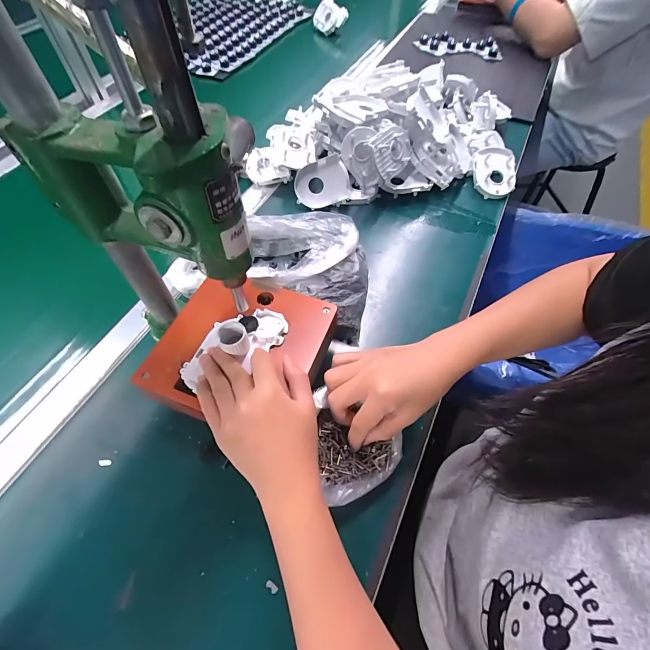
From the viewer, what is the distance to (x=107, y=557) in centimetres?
31.3

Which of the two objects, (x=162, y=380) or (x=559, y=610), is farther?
(x=162, y=380)

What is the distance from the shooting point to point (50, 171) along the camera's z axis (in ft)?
0.758

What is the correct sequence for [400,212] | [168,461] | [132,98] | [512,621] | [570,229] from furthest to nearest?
[570,229]
[400,212]
[168,461]
[512,621]
[132,98]

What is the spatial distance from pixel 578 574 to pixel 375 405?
0.160 m

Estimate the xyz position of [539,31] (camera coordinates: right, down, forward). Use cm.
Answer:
(45.9, -62.9, 76.7)

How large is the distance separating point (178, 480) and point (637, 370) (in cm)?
38.2

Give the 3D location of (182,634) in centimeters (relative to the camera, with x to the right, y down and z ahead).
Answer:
(-11.5, 25.0, 28.8)

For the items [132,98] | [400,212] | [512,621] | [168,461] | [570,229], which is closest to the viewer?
[132,98]

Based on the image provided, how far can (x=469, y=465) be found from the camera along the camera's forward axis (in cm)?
45.1

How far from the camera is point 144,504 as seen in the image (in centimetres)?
33.7

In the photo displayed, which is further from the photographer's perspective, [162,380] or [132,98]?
[162,380]

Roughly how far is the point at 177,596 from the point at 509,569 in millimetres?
264

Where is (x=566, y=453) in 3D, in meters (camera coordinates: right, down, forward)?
(0.162, 0.086, 0.239)

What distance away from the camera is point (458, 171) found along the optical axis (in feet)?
1.783

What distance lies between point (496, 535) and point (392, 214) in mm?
434

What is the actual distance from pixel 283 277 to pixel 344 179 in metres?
0.222

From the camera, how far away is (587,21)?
2.306 feet

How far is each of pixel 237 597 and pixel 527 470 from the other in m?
0.258

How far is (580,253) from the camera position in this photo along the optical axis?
0.748 m

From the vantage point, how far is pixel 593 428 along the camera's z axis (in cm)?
22.3

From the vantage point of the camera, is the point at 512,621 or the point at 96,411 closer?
the point at 512,621

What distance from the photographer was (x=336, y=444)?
0.345m
